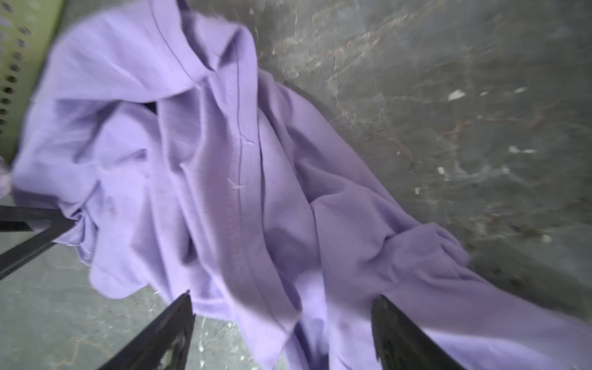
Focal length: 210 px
Quick one: is the cloth at x=220, y=198 leftward of the tool tip? (yes/no)

yes

After a 0.028 m push forward along its pointing axis, is the end effector still shy of the cloth at x=220, y=198? (yes/no)

yes

by how far is the cloth at x=220, y=198 above or below the gripper axis in the wrist cam image

up by 0.028 m

